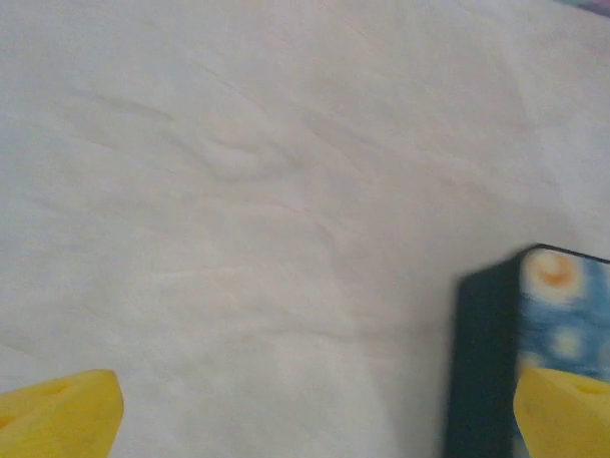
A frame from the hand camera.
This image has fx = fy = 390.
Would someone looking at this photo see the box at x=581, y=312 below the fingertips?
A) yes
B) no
B)
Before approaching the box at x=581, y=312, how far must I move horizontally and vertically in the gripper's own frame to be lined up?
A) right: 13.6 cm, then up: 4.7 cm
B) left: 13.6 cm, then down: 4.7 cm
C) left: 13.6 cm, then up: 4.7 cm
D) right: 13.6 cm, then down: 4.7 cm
D)
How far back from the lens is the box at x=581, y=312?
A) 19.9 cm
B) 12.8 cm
A)
